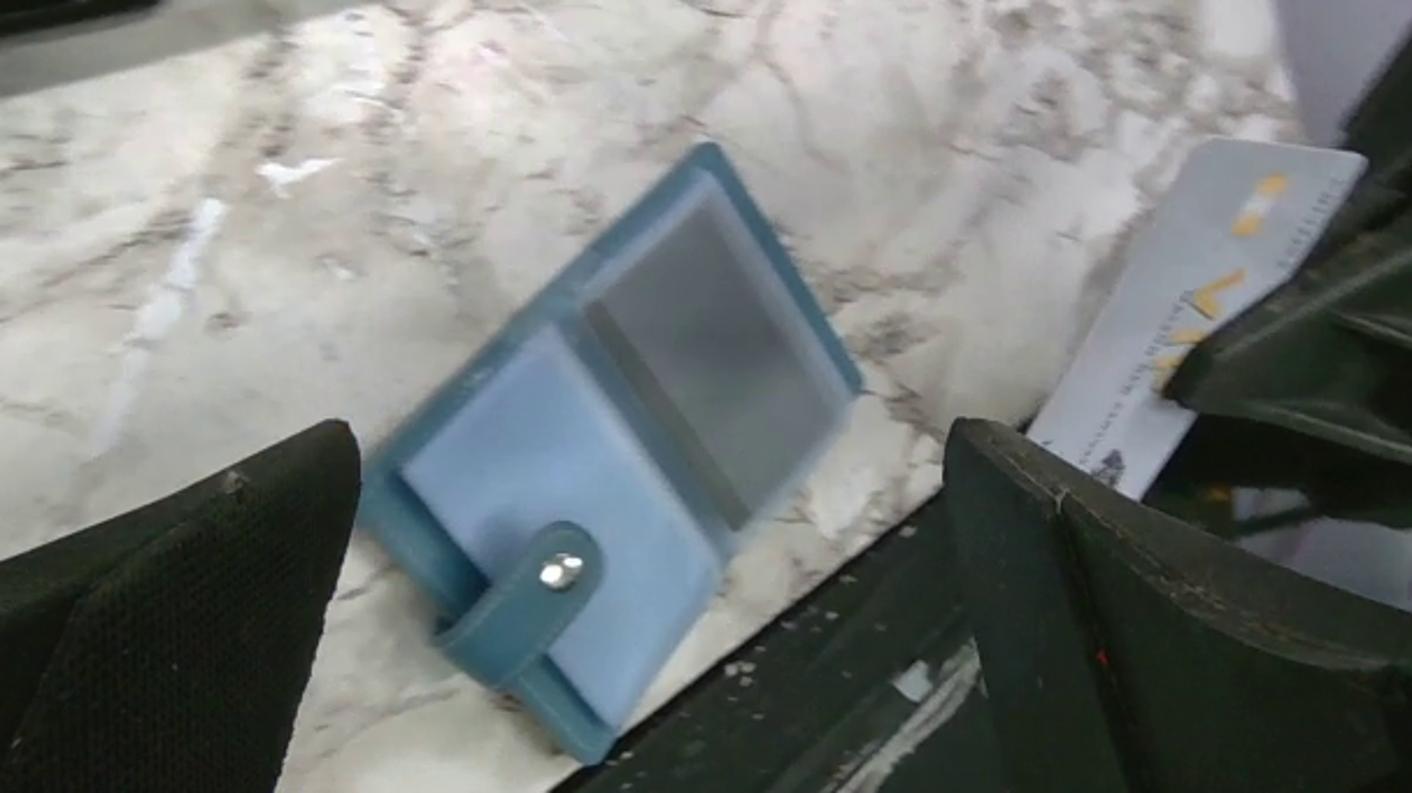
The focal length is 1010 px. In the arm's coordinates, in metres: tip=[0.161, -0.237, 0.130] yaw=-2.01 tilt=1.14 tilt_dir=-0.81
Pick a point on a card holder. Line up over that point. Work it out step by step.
Card holder: at (571, 487)
Spot straight below the gripper: (345, 444)
Gap right in the picture ≈ 0.057 m
Gap up in the picture ≈ -0.011 m
Picture right, in the arm's axes = (cos(yaw), sin(yaw)) = (cos(-2.01), sin(-2.01)) = (-0.425, -0.905)
Picture up, in the arm's axes = (-sin(yaw), cos(yaw)) = (0.905, -0.425)
Move = gap right · picture right + gap up · picture up = 0.057 · (-0.425, -0.905) + (-0.011) · (0.905, -0.425) = (-0.034, -0.047) m
New position = tip + move = (0.161, -0.237) + (-0.034, -0.047) = (0.127, -0.284) m
Length of the move = √((-0.034)² + (-0.047)²) = 0.058 m
Lined up to begin with (within 0.02 m)? 0.058 ≥ 0.02, so no
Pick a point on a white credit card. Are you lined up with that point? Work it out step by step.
White credit card: at (1254, 196)
Spot straight below the gripper: (345, 444)
Gap right in the picture ≈ 0.077 m
Gap up in the picture ≈ 0.038 m
Picture right, in the arm's axes = (cos(yaw), sin(yaw)) = (cos(-2.01), sin(-2.01)) = (-0.425, -0.905)
Picture up, in the arm's axes = (-sin(yaw), cos(yaw)) = (0.905, -0.425)
Move = gap right · picture right + gap up · picture up = 0.077 · (-0.425, -0.905) + 0.038 · (0.905, -0.425) = (0.002, -0.086) m
New position = tip + move = (0.161, -0.237) + (0.002, -0.086) = (0.163, -0.323) m
Length of the move = √(0.002² + (-0.086)²) = 0.086 m
Lined up (within 0.02 m)? 0.086 ≥ 0.02, so no
